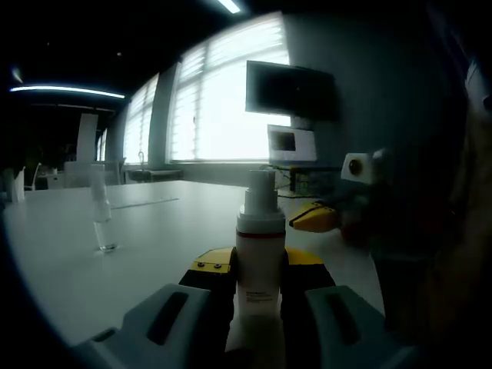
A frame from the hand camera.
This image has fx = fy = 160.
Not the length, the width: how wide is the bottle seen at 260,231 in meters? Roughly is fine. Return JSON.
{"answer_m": 0.03}
